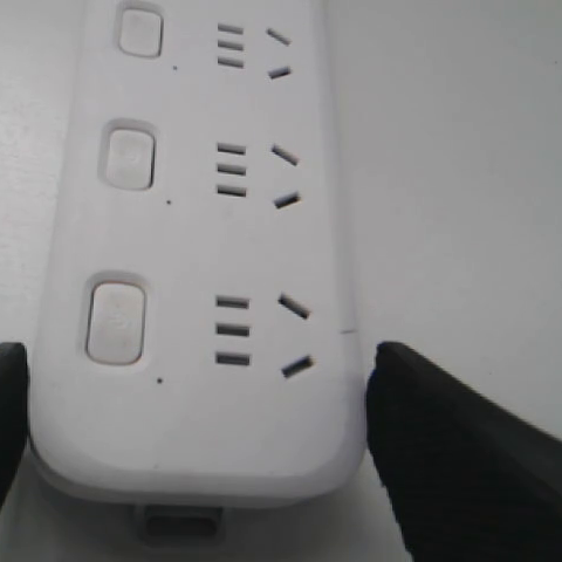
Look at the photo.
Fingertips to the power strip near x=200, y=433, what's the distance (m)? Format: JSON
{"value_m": 0.011}

